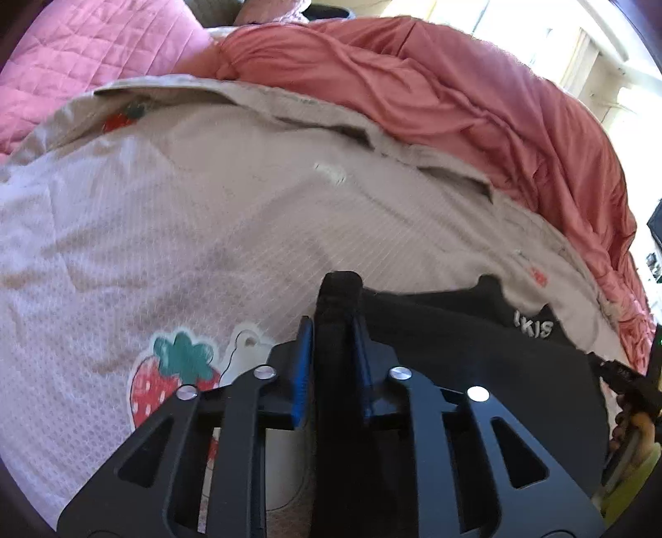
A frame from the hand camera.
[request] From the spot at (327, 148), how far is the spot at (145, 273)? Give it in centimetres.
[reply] 22.9
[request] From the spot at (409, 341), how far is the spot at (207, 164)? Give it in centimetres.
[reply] 19.9
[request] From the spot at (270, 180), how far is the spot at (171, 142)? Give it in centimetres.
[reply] 10.9
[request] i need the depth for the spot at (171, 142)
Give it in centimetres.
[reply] 18.3
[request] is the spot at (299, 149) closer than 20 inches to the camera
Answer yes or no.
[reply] yes
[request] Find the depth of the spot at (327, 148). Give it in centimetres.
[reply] 26.9
